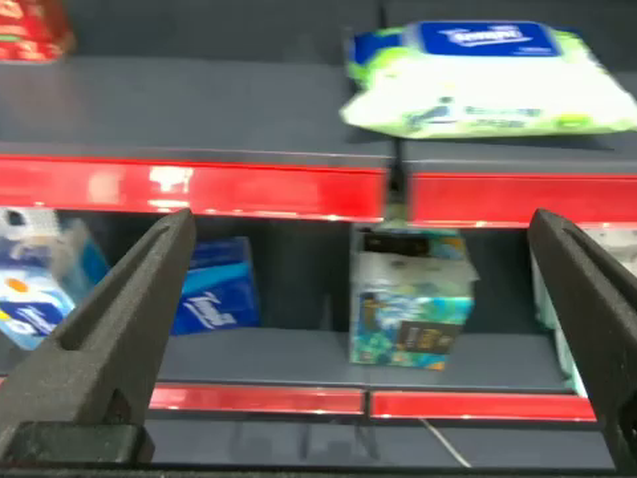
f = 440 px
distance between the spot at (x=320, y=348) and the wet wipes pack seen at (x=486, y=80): 47.7 cm
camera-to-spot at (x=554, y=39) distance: 30.7 cm
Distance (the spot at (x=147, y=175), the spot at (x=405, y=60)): 19.7 cm
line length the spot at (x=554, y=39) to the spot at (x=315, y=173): 19.5 cm
